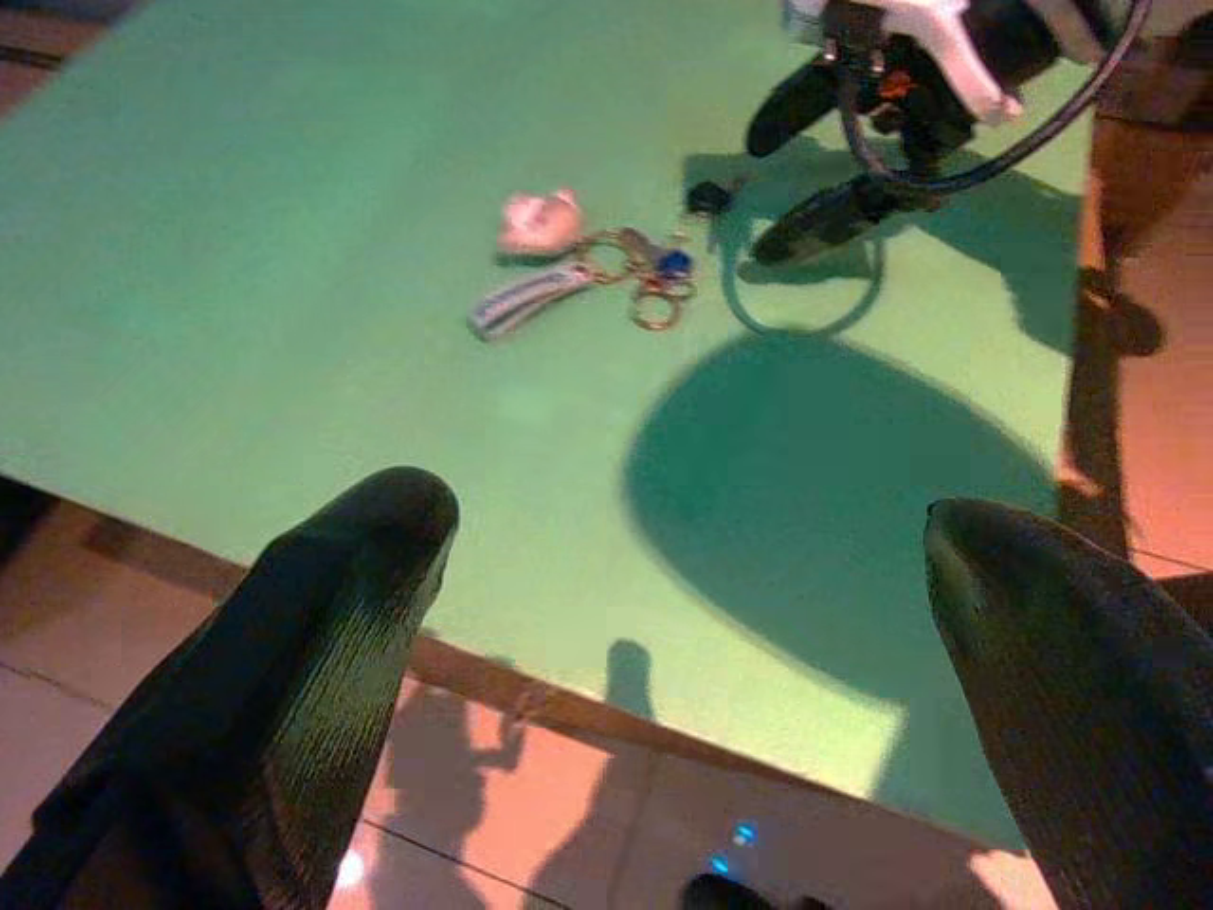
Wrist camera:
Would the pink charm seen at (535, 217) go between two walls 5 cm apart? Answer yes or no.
yes
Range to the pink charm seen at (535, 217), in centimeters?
37.9 cm or so.
